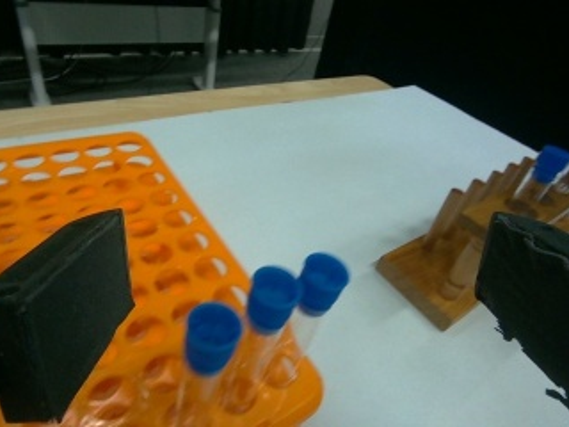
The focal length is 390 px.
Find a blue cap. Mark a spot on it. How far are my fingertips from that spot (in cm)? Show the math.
Where the fingertips would meet: at (299, 239), depth ≈ 11.4 cm
Blue cap: at (212, 333), depth ≈ 10.9 cm
Forward = object depth − fingertip depth = 10.9 − 11.4 = -0.5 cm
Right of the fingertips ≈ -2.5 cm
Down from the fingertips ≈ 2.6 cm
Distance = √(forward² + right² + down²) = √((-0.5)² + (-2.5)² + 2.6²) = 3.6 cm
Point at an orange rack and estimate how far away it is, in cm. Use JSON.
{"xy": [38, 185], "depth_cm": 24.3}
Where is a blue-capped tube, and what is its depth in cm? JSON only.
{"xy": [326, 276], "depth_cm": 13.2}
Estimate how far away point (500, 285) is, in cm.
8.1
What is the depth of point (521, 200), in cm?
25.4
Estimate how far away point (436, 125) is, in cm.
55.4
